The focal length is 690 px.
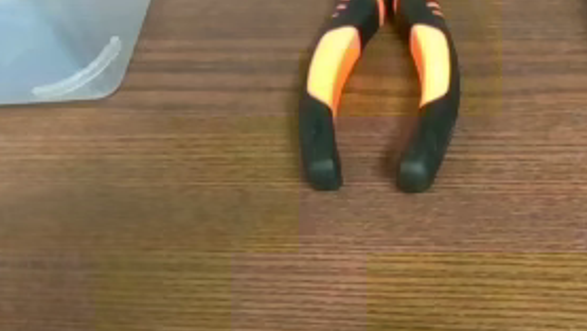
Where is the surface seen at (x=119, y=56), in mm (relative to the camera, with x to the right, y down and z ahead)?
(-65, -41, 273)

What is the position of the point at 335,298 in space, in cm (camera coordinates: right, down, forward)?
(1.3, 4.0, 20.7)

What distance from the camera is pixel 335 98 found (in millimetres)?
244

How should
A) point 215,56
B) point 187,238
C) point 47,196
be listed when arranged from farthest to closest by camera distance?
1. point 215,56
2. point 47,196
3. point 187,238

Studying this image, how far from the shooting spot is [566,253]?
0.20 metres

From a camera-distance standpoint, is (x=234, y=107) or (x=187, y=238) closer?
(x=187, y=238)

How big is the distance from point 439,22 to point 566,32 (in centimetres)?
5.0

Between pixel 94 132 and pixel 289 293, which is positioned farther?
pixel 94 132

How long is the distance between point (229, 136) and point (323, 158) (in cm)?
4.4

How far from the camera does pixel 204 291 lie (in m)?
0.22

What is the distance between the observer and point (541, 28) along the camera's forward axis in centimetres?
25.6

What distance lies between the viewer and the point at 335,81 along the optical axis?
242 mm

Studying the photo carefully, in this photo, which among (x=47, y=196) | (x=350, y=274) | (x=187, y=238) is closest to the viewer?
(x=350, y=274)

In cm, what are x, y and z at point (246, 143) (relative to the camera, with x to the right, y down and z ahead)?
(-1.6, -0.8, 25.0)

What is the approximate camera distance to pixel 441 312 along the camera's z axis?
197 millimetres

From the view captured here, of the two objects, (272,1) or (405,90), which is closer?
(405,90)

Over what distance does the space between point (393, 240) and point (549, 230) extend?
0.160ft

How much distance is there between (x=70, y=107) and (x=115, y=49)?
29 mm

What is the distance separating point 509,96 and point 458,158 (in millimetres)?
32

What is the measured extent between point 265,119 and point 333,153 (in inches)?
1.52

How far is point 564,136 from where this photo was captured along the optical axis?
8.86 inches

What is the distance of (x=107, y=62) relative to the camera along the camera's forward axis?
0.877 feet

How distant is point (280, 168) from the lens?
9.47 inches
